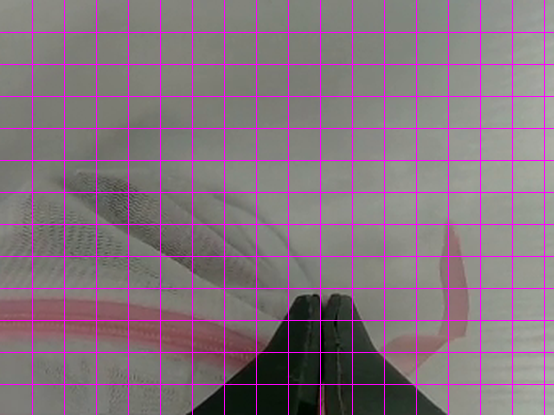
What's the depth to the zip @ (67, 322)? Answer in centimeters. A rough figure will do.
20 cm.
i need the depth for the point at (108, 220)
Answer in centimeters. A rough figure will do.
24 cm.
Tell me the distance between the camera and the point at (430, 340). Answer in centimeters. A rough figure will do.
23 cm.
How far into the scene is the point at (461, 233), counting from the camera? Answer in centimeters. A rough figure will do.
22 cm.
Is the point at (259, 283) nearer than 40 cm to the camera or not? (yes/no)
Yes.
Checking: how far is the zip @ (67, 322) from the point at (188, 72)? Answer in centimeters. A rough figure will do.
10 cm.
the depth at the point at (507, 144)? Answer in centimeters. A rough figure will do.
21 cm.
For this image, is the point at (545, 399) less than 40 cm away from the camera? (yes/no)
Yes.
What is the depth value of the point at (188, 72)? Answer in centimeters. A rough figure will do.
24 cm.
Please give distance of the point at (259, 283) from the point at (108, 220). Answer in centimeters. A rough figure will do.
6 cm.
